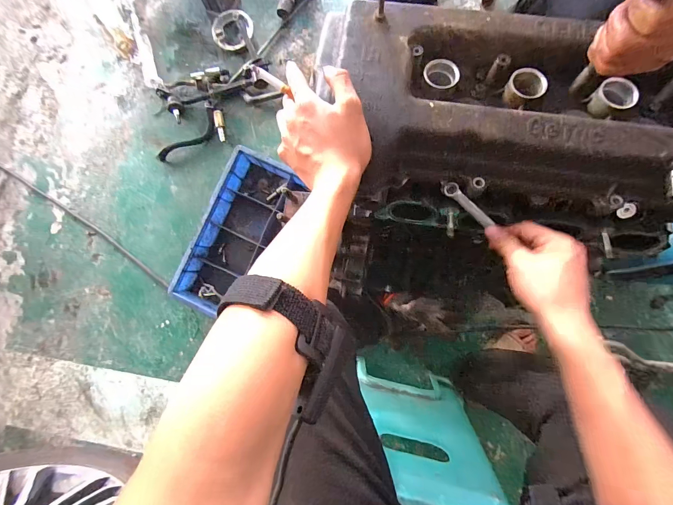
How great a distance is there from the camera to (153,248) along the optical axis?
0.96 m

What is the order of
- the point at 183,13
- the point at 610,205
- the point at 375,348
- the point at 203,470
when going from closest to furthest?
1. the point at 203,470
2. the point at 610,205
3. the point at 375,348
4. the point at 183,13

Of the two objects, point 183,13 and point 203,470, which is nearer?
point 203,470

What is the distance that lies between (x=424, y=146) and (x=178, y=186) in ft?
2.76

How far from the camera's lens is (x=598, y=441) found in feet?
0.86

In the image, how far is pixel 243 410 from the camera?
15.1cm

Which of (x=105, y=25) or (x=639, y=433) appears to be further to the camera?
(x=105, y=25)

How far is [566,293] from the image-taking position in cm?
29.3

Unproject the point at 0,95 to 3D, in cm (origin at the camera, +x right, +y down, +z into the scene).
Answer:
(-106.1, -49.6, 103.6)

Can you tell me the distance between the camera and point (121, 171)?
98.3cm

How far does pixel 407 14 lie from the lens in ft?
1.10

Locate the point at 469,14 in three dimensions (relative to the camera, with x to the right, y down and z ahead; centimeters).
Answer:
(13.4, -23.8, 32.9)

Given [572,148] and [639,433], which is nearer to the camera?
[639,433]

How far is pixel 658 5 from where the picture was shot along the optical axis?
223 mm

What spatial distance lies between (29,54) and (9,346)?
89.8cm

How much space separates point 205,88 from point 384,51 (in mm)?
799

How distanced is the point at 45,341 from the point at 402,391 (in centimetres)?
99.5

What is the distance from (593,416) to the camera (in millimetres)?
270

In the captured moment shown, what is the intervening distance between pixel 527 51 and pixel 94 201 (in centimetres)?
111.6

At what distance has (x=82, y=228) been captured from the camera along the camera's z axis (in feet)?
3.17

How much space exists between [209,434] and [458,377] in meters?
0.86

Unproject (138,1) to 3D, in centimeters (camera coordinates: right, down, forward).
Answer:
(-61.0, -77.1, 100.9)

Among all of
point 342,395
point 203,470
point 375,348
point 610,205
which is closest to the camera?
point 203,470
